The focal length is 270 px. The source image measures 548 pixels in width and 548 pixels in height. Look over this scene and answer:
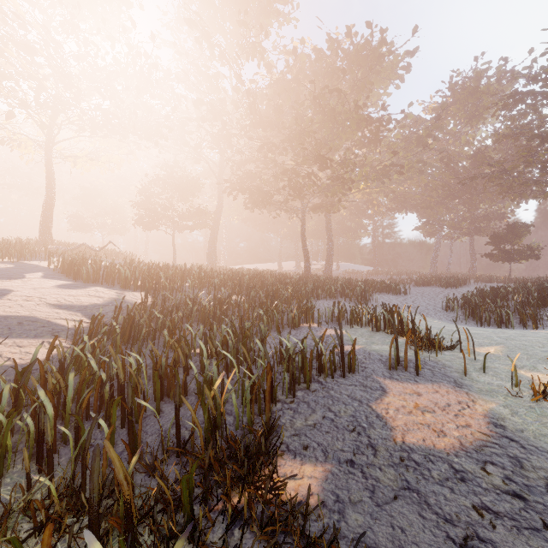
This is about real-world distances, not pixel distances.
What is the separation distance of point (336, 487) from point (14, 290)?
1366 centimetres

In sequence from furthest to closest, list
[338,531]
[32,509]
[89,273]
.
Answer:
[89,273]
[32,509]
[338,531]

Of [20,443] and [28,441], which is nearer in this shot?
[28,441]

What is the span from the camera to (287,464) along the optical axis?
3.71m

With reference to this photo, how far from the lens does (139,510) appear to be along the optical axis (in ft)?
9.98

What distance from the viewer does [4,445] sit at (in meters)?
3.47

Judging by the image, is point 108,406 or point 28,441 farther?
point 108,406

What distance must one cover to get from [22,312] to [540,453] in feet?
42.7

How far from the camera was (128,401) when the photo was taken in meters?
3.90

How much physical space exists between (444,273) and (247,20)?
4948cm

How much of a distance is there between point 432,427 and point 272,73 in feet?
140

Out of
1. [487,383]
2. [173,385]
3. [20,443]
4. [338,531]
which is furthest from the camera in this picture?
[487,383]

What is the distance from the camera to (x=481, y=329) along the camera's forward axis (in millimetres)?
11883

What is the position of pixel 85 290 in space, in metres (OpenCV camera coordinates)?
(-8.81, 0.78, 12.78)

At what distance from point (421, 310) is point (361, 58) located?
3576 centimetres

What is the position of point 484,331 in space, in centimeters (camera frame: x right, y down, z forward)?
(839, 231, 1093)

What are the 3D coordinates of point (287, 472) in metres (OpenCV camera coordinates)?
(0.17, 2.58, 3.57)

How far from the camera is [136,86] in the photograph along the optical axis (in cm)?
2133

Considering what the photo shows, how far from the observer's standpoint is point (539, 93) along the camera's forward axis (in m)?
28.0

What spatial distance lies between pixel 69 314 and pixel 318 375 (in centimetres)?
907

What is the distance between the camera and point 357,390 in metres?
5.85

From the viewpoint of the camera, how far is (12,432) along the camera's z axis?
13.9ft

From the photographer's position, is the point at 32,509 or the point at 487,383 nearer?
the point at 32,509
